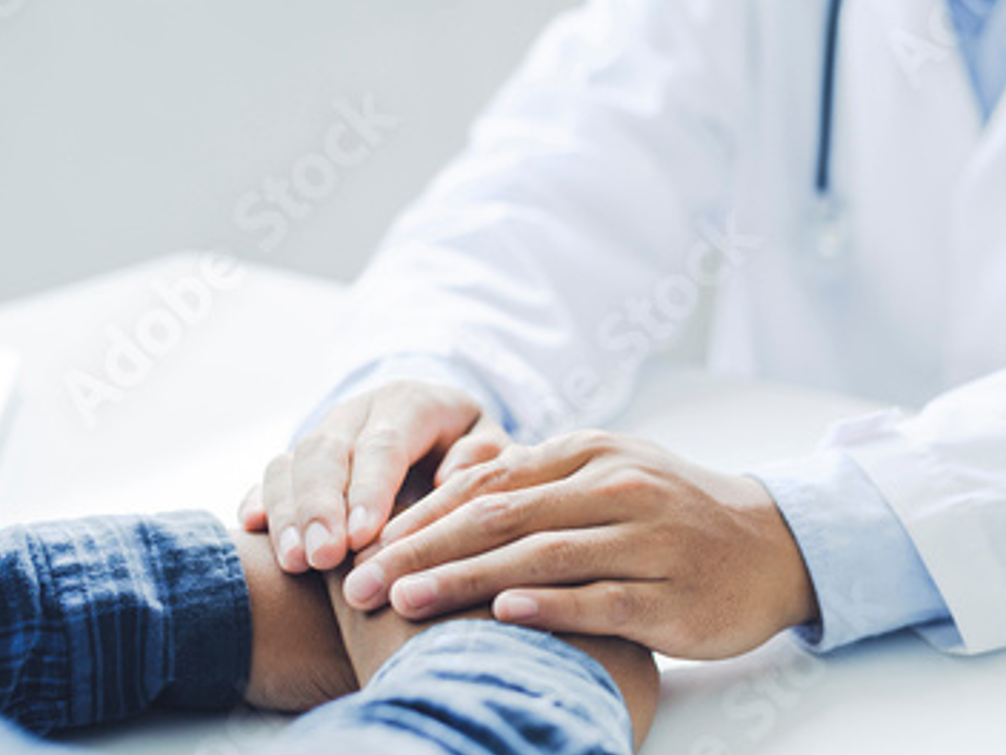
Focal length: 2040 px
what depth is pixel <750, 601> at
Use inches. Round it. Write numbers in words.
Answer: thirty-one inches
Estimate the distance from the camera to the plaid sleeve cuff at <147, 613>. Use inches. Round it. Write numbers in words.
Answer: thirty inches
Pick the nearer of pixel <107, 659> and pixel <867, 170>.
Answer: pixel <107, 659>
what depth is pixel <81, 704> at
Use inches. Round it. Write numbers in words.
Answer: twenty-nine inches
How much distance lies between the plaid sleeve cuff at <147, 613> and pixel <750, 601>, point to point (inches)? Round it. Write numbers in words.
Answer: nine inches
